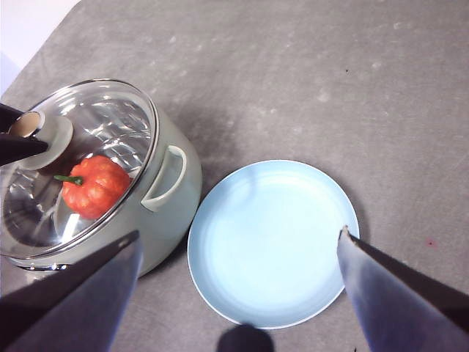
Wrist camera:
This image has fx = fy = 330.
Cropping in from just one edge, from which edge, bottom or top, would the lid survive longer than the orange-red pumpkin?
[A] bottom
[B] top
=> A
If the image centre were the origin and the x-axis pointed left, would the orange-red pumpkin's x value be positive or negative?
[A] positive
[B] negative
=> A
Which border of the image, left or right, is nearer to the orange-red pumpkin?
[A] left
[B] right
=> A
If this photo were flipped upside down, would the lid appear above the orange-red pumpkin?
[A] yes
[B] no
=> B
